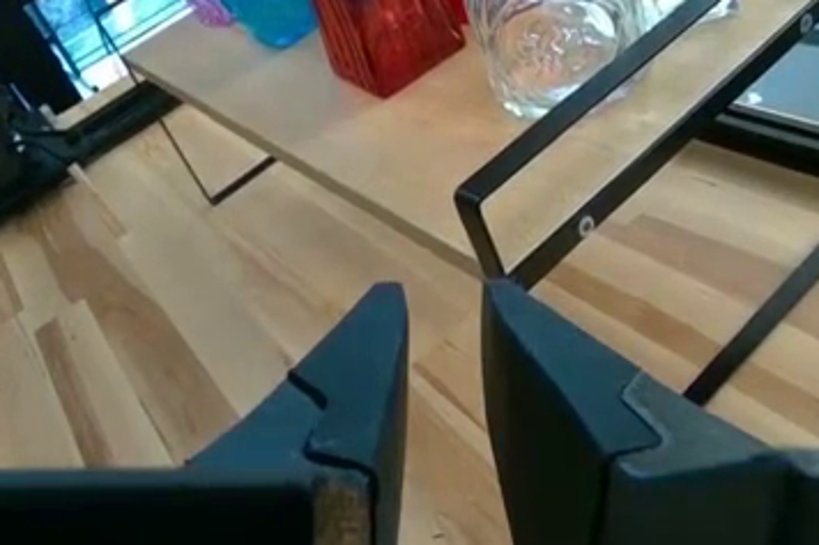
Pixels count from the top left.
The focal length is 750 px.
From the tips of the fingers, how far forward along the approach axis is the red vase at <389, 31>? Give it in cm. 24.6 centimetres
